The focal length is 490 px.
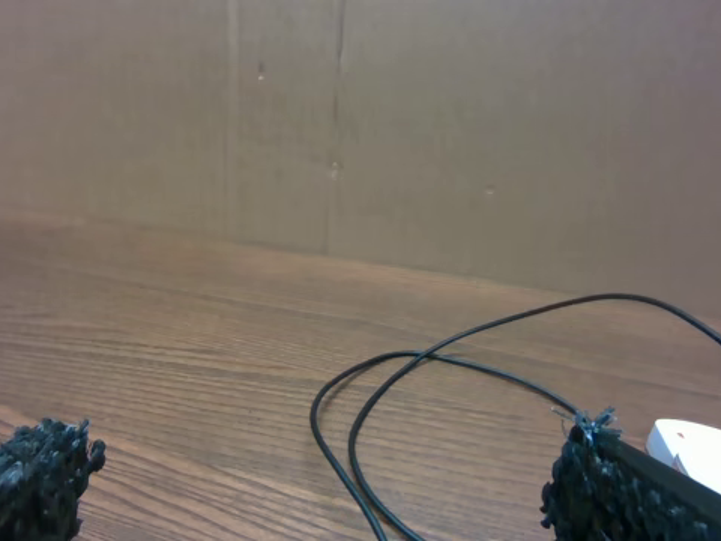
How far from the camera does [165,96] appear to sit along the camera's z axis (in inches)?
24.61

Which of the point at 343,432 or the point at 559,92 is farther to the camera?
the point at 559,92

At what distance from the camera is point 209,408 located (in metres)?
0.368

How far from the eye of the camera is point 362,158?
60.2 centimetres

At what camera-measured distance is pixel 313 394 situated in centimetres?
39.4

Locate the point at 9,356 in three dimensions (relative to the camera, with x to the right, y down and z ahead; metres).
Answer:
(-0.304, 0.075, 0.400)

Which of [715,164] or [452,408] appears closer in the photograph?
[452,408]

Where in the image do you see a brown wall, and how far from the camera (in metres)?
(332, 120), 0.593 metres

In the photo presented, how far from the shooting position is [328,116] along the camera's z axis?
0.592 m

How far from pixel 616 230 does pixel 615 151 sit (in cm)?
9.0

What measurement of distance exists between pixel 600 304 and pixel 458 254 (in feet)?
0.559

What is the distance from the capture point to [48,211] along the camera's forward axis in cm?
73.2

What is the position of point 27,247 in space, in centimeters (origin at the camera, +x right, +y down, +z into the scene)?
(-43.7, -3.1, 60.8)

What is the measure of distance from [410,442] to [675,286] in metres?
0.408

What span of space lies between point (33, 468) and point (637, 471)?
94mm

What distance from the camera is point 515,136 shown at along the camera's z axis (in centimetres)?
55.5

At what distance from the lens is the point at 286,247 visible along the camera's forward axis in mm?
667

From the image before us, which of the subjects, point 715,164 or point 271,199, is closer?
point 715,164
